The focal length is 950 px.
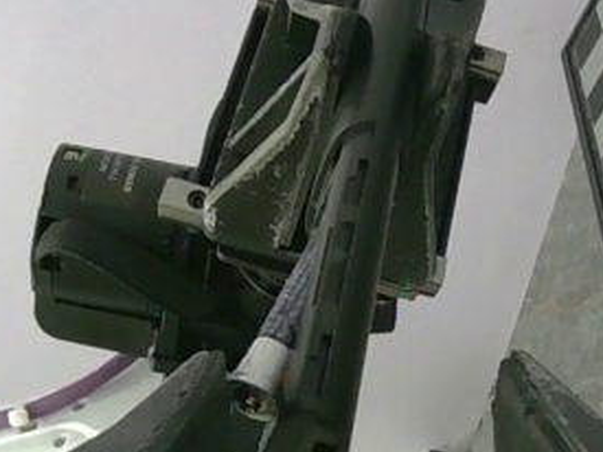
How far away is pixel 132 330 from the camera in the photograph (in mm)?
353

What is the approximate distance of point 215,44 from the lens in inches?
28.90

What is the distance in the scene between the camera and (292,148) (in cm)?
20.5

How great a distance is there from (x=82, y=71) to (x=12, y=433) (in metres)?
0.392

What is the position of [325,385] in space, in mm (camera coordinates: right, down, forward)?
(4, 23, 137)

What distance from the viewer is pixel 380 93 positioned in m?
0.177

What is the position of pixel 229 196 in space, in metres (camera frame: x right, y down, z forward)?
(-0.017, -0.007, 0.229)

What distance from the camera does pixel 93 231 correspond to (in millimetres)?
330

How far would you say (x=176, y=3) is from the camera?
0.728 metres

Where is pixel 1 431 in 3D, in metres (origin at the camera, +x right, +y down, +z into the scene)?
(-0.123, 0.085, 0.397)

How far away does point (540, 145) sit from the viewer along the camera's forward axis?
2.516ft

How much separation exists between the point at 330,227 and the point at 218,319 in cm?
19.3

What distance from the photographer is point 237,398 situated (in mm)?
150

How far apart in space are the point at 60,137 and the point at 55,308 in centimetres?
40.3

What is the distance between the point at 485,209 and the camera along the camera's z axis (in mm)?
774

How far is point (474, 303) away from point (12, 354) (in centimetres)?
37.1
